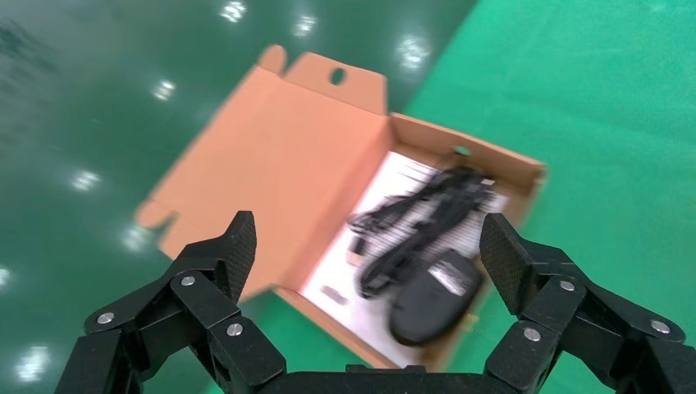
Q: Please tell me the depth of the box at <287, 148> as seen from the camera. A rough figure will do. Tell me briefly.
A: The box at <287, 148> has a depth from the camera of 43 cm.
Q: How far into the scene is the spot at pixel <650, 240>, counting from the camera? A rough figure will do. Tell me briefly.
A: The distance between the lens and the spot at pixel <650, 240> is 30 cm.
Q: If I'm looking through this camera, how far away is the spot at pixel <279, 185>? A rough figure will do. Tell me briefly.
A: The spot at pixel <279, 185> appears at a camera distance of 41 cm.
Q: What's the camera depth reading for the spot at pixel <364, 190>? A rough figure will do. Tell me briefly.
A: The range from the camera to the spot at pixel <364, 190> is 40 cm.
